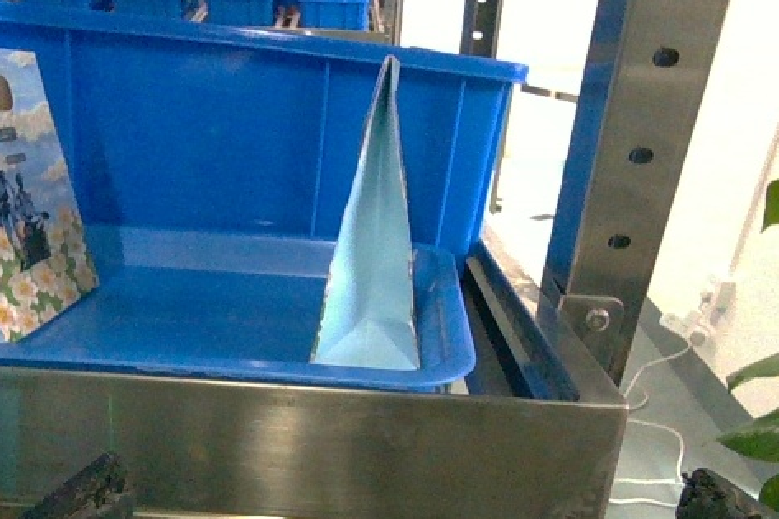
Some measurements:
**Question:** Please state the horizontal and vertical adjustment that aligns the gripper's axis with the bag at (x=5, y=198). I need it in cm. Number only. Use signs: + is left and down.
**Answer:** [20.1, 4.9]

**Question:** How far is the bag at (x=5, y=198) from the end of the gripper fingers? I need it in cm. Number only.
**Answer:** 34.3

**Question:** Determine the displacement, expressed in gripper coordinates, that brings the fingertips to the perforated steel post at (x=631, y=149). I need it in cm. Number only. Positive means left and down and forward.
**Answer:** [-14.6, 2.7, 29.6]

